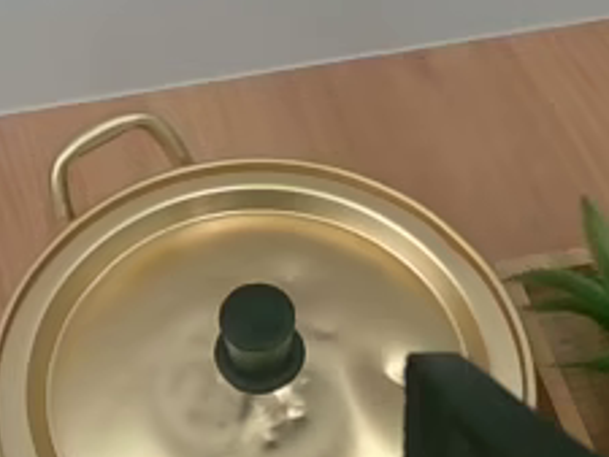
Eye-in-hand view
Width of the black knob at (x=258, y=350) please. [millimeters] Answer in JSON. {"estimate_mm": 26}
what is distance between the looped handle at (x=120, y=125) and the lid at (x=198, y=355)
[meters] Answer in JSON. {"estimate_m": 0.093}
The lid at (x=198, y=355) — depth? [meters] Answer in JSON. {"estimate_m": 0.332}
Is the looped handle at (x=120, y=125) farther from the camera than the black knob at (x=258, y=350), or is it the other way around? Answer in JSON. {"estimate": "looped handle"}
